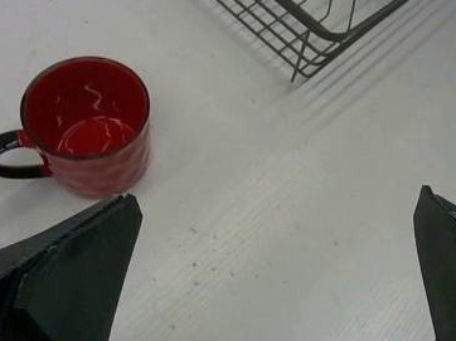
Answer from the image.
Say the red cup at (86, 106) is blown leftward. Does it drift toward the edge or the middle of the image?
the edge

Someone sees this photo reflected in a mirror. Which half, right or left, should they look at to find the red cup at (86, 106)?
right

